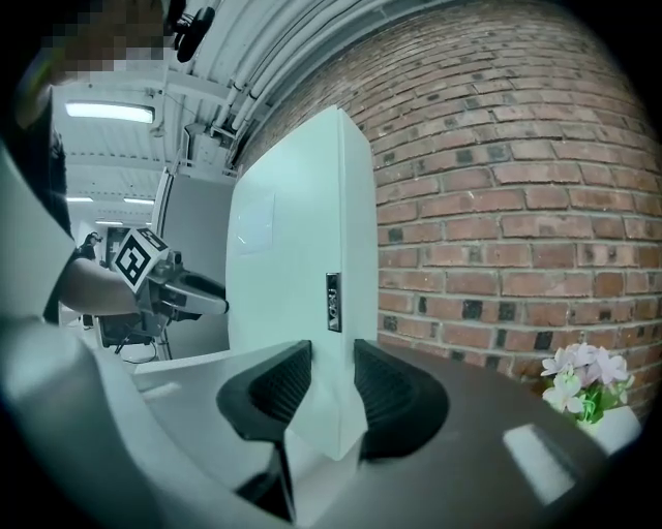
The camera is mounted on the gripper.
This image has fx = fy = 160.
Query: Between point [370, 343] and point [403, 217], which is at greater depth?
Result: point [403, 217]
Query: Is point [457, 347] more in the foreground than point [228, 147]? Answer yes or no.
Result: yes
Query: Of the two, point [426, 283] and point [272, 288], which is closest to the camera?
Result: point [272, 288]
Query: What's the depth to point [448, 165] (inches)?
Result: 11 in
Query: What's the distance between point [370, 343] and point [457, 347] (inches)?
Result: 13 in
